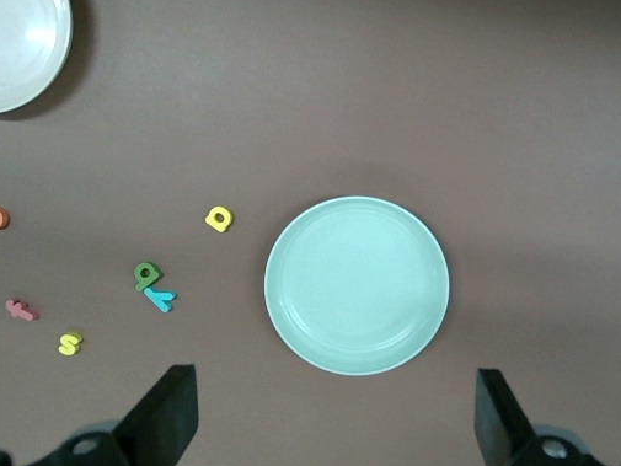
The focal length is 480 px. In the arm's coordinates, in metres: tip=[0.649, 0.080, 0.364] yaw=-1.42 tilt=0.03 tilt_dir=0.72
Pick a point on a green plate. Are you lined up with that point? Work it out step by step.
Green plate: at (358, 287)
Where the gripper would land: (364, 229)
Offset right in the image ≈ -0.007 m
Offset up in the image ≈ -0.065 m
Image right, in the arm's axes = (cos(yaw), sin(yaw)) = (cos(-1.42), sin(-1.42)) = (0.150, -0.989)
Image up, in the arm's axes = (-sin(yaw), cos(yaw)) = (0.989, 0.150)
Move = offset right × image right + offset up × image up = -0.007 × (0.150, -0.989) + (-0.065) × (0.989, 0.150) = (-0.065, -0.003) m
Target = tip + move = (0.649, 0.080) + (-0.065, -0.003) = (0.584, 0.077) m
Distance to move = √((-0.065)² + (-0.003)²) = 0.065 m
Lined up (within 0.02 m)? 0.065 ≥ 0.02, so no
